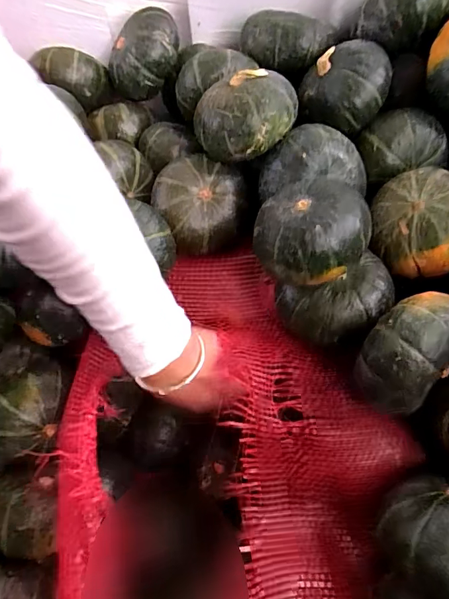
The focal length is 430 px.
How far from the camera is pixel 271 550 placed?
0.339m

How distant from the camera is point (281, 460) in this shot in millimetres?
365

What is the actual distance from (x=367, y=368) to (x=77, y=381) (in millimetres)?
243

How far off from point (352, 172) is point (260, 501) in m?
0.296

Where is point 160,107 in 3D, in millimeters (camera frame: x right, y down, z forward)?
(-80, -241, 544)

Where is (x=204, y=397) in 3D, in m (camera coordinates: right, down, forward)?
(-0.018, 0.088, 0.391)

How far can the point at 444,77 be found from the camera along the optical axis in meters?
0.388

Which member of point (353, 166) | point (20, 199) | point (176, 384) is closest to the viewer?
point (20, 199)

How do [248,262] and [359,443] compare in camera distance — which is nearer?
[359,443]

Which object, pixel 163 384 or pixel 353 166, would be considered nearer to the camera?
pixel 163 384

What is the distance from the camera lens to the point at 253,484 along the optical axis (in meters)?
0.362

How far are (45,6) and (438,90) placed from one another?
43.9cm

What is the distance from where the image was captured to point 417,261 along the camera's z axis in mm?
374

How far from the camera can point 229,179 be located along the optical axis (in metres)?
0.428

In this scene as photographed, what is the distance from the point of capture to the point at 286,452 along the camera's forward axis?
0.363 meters

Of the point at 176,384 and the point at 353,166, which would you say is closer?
the point at 176,384

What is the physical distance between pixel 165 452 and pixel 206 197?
30.4 cm

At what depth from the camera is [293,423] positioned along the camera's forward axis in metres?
0.359

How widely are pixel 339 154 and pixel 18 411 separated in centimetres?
37.0

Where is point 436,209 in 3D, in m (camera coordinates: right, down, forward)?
(0.174, -0.074, 0.357)

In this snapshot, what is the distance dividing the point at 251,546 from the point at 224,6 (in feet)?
1.850

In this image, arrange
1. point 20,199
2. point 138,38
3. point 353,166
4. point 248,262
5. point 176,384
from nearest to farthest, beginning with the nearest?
point 20,199, point 176,384, point 353,166, point 248,262, point 138,38

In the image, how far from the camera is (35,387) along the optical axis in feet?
1.312
